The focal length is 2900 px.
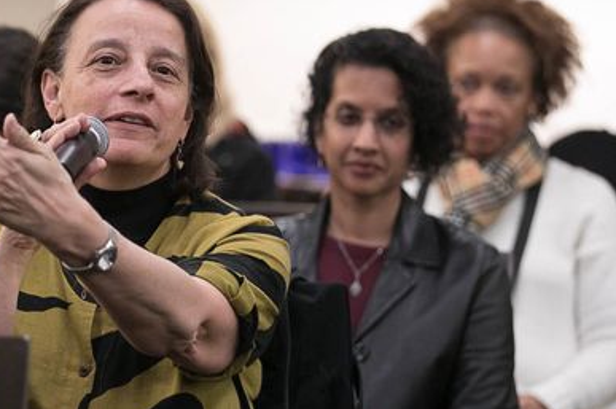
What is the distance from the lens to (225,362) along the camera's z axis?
12.3ft

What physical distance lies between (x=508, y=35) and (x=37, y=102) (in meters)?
2.70

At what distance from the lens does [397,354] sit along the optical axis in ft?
17.0

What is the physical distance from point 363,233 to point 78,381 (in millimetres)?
1927

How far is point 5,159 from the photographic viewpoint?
335 centimetres

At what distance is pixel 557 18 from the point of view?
6.94 meters

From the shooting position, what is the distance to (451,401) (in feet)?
17.2

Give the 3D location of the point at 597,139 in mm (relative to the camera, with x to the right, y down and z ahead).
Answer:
(759, -171, 7614)

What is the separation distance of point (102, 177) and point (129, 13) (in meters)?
0.25

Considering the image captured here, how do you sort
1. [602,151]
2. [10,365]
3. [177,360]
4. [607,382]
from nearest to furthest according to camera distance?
1. [10,365]
2. [177,360]
3. [607,382]
4. [602,151]

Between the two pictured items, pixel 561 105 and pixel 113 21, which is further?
pixel 561 105

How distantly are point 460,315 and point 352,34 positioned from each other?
30.4 inches

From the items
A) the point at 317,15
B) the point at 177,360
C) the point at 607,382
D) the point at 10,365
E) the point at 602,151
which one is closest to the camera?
the point at 10,365

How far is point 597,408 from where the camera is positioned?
613 centimetres

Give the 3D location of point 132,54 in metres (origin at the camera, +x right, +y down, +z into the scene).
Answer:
(-0.25, -0.21, 4.07)

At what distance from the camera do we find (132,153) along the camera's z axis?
397 cm

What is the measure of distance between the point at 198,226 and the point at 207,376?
1.03 ft

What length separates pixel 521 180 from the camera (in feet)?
21.0

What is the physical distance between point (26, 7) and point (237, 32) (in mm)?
2174

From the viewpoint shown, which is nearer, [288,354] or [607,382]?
[288,354]

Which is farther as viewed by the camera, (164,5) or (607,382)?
(607,382)

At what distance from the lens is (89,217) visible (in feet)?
11.2

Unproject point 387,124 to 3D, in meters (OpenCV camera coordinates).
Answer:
(0.16, -0.16, 5.70)
